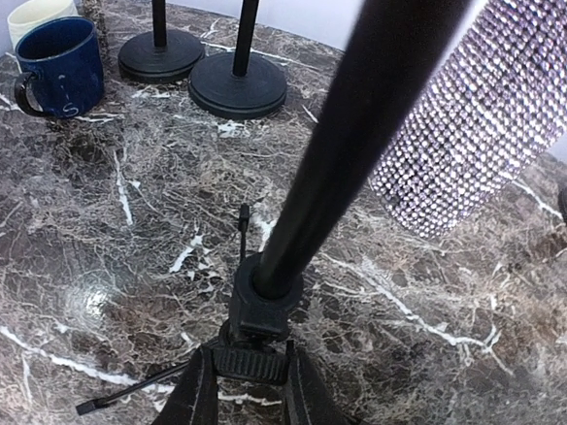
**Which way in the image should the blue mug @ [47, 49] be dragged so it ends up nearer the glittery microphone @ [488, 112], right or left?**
right

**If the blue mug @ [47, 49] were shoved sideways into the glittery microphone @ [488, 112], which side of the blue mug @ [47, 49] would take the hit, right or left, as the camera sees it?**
right

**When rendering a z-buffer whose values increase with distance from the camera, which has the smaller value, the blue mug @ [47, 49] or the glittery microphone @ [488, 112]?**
the glittery microphone

